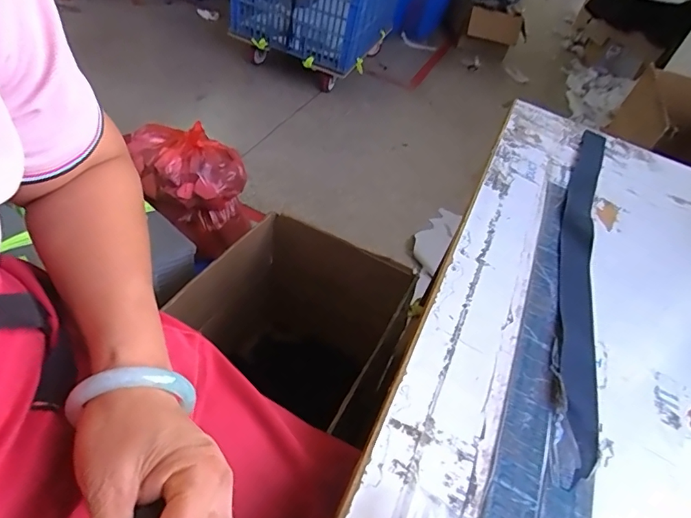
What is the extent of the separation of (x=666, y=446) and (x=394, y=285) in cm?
60.0

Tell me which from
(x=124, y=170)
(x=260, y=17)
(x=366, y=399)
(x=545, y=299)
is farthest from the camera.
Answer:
(x=260, y=17)

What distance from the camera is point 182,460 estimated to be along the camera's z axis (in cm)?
22.5

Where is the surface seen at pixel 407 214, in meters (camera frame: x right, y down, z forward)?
(0.240, -0.173, 1.789)

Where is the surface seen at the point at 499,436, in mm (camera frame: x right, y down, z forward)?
(125, 144, 371)

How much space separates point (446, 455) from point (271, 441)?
142 millimetres

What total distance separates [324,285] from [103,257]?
2.492 ft

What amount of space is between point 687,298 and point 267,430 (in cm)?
54.4

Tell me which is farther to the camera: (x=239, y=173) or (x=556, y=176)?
(x=239, y=173)

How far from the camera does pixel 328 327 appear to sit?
1104 millimetres

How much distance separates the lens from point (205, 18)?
2.379m

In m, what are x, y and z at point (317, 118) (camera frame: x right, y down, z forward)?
(-0.129, -0.635, 2.061)

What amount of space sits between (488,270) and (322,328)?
65.8 centimetres

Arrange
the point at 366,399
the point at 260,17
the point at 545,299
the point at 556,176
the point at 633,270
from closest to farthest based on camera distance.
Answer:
the point at 545,299
the point at 633,270
the point at 556,176
the point at 366,399
the point at 260,17

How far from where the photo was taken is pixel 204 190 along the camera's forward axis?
1037 mm

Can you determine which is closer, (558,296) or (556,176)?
(558,296)

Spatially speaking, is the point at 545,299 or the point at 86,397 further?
the point at 545,299

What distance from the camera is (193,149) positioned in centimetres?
105.4

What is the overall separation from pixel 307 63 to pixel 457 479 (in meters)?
1.971

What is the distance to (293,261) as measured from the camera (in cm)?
106.4

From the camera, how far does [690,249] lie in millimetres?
628

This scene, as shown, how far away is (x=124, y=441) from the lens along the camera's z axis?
9.00 inches

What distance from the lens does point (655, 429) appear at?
0.403 meters
